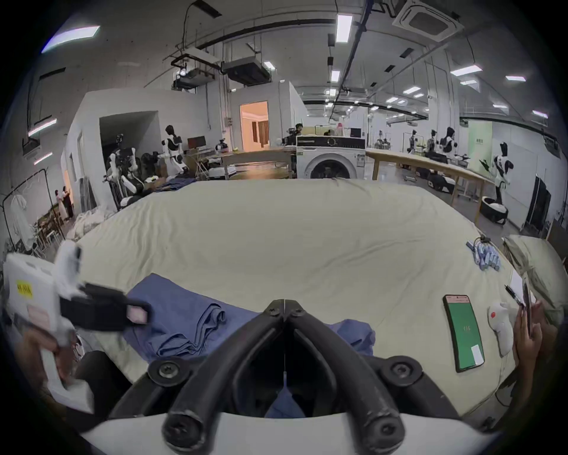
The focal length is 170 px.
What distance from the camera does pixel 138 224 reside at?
21.72 inches

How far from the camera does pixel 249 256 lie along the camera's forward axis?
1.236 ft

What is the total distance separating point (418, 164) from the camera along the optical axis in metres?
1.083

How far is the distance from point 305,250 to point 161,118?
5.703 meters

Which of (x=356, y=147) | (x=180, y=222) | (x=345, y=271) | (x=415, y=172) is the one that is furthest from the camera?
(x=415, y=172)

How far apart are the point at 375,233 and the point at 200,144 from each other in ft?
19.680

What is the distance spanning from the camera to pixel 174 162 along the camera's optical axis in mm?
3149

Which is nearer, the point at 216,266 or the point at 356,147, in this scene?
the point at 216,266

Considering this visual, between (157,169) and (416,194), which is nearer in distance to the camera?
(416,194)

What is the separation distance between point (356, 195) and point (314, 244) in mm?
427

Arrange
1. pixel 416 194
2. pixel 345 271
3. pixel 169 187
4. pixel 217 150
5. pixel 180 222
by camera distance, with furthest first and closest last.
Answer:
pixel 217 150, pixel 169 187, pixel 416 194, pixel 180 222, pixel 345 271

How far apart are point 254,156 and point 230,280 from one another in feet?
4.714

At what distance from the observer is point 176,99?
3.588m

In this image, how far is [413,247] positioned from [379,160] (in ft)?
3.754

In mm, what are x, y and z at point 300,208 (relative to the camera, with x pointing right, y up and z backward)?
(58, 66, -594)

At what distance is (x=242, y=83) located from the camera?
14.260ft

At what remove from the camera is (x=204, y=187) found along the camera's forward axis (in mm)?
985

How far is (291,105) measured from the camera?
5.175 metres

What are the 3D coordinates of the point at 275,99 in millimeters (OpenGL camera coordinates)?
(-292, 4614, -4964)

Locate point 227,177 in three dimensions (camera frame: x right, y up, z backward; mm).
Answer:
(-679, 599, -1892)

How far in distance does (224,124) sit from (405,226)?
6.613 meters

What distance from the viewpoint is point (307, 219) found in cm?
52.0

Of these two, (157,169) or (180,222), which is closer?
(180,222)
